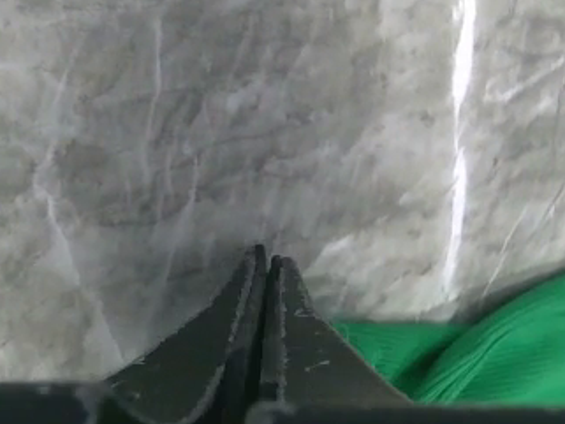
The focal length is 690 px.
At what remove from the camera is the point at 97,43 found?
121 mm

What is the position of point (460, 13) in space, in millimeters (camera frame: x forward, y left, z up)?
(145, -38, 43)

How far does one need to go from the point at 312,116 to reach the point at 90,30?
4.7 cm

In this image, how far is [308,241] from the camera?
15.7 centimetres

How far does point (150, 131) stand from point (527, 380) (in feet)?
0.415

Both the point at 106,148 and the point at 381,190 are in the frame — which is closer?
the point at 106,148

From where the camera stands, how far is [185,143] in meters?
0.135

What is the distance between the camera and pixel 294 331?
100mm

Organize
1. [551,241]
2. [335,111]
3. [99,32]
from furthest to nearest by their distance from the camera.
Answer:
[551,241]
[335,111]
[99,32]

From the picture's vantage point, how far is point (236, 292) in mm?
119

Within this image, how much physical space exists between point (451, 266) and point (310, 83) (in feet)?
0.218

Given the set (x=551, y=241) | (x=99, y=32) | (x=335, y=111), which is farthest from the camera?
(x=551, y=241)

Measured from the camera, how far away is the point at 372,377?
0.084 m

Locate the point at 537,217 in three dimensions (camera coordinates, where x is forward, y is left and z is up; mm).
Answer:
(181, -68, -1)

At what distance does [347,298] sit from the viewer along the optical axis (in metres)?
0.168

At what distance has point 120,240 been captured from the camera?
0.456 feet

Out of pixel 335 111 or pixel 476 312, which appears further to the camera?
pixel 476 312

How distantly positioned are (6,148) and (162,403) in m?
0.069

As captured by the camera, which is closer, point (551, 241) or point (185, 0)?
point (185, 0)

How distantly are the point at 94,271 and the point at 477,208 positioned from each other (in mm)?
93

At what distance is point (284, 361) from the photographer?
88 mm

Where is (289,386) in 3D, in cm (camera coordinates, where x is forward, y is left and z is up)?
(8.1, -0.1, -2.0)

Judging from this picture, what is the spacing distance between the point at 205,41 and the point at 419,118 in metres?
0.053
